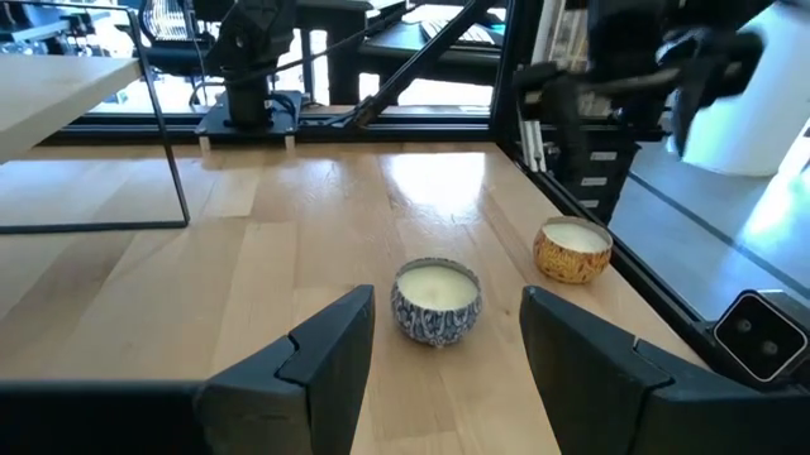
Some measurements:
The distance separating the blue-patterned tin candle holder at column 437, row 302 from the fingertips is 6 inches.
